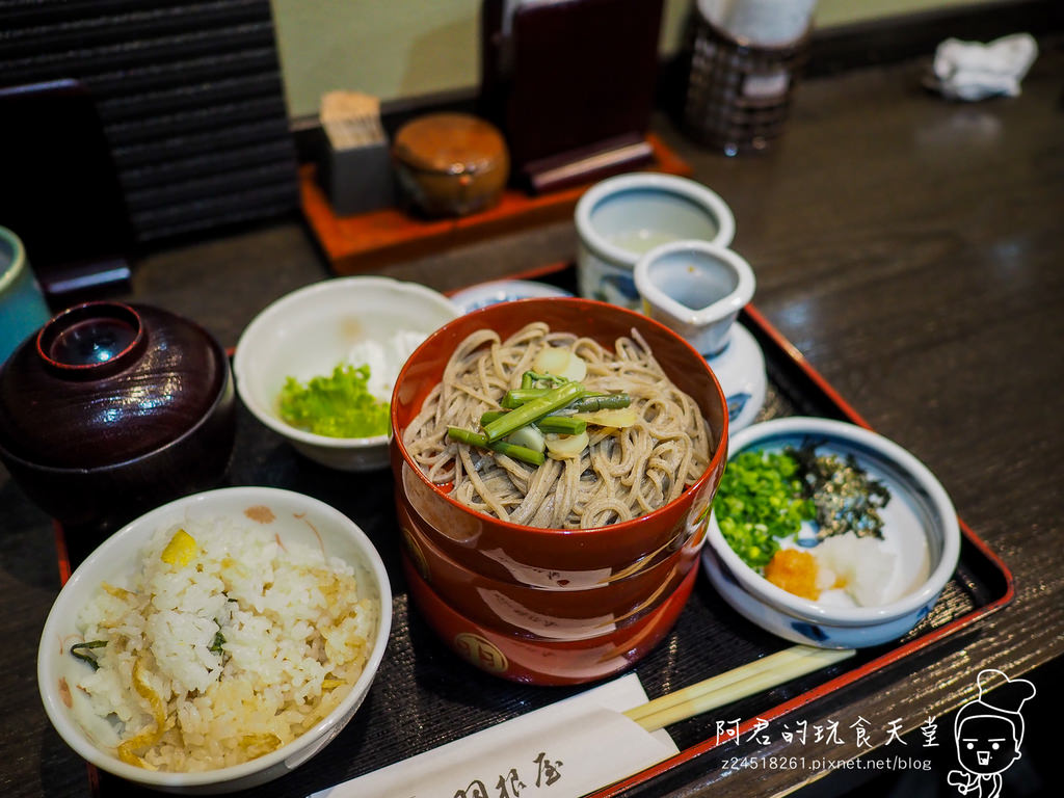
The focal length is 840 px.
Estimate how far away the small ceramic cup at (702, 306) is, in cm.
40.2
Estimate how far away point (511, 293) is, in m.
0.498
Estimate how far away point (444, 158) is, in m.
0.535
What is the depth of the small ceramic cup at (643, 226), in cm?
49.3
